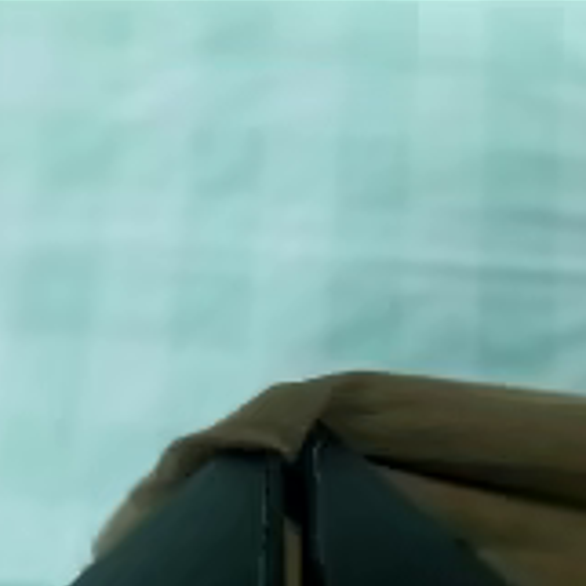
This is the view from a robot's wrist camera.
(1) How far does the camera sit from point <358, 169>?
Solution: 47.4 cm
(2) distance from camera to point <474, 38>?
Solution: 49.1 cm
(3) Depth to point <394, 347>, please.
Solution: 45.2 cm
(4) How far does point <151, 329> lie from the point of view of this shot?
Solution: 45.5 cm
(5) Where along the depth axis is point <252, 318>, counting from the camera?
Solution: 45.6 cm
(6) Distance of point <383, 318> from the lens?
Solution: 45.5 cm
